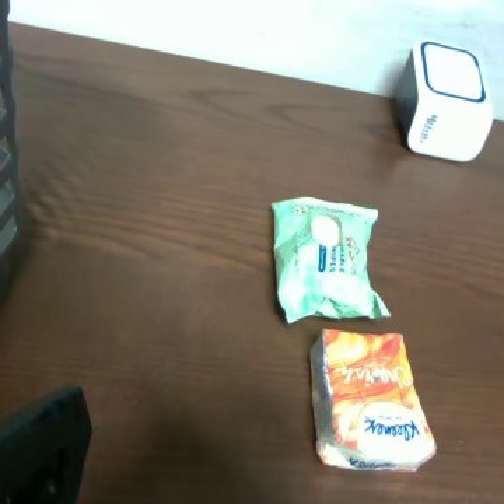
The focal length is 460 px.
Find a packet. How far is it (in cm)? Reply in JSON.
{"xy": [322, 230], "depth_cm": 31.6}
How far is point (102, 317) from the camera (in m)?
0.26
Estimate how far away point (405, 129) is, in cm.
50.8
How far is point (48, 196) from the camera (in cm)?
32.2
